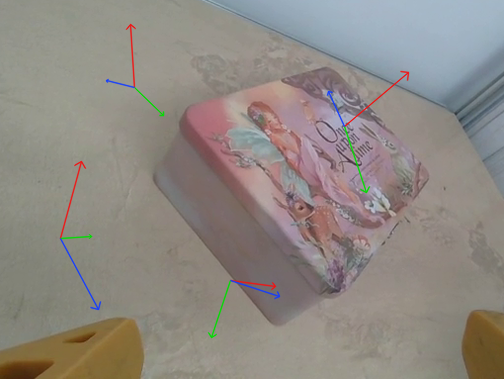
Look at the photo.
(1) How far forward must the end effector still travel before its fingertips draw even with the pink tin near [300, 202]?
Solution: Roughly 19.4 centimeters
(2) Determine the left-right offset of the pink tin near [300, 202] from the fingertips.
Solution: 0.2 centimeters left
